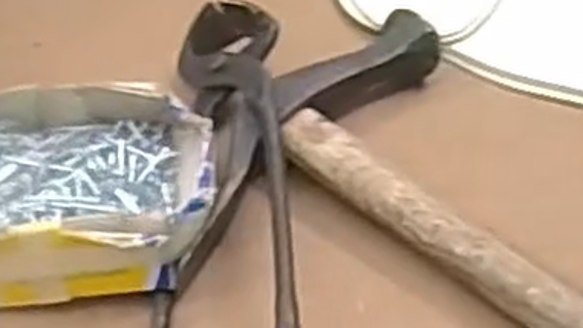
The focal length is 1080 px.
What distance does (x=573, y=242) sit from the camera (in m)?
0.412

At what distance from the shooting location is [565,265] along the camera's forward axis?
40.5 centimetres

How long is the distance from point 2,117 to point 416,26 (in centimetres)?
17.3

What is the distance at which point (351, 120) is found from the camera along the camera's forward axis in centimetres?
45.2

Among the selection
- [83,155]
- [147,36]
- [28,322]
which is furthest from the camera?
[147,36]

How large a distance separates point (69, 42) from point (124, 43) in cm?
2.4

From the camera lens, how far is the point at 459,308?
0.386 metres

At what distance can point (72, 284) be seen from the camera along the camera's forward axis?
36.8 cm

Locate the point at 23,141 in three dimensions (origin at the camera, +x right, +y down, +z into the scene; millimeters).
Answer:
(-102, -8, 410)

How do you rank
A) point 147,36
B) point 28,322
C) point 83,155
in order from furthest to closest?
point 147,36, point 83,155, point 28,322

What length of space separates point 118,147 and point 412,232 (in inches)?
4.58

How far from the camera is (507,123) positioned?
1.480 feet

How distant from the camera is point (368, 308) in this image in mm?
383

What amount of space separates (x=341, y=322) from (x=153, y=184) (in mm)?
88

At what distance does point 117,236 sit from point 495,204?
15.4 centimetres

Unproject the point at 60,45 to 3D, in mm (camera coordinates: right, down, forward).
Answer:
(-99, -51, 466)

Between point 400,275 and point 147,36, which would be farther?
point 147,36

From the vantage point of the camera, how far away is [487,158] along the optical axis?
17.28 inches

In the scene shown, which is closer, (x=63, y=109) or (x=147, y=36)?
(x=63, y=109)

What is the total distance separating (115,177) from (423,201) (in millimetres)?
114

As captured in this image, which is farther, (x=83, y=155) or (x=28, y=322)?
(x=83, y=155)

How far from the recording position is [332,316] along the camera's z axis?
380mm

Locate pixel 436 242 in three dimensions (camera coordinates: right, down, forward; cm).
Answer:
(5.2, 2.8, 38.5)
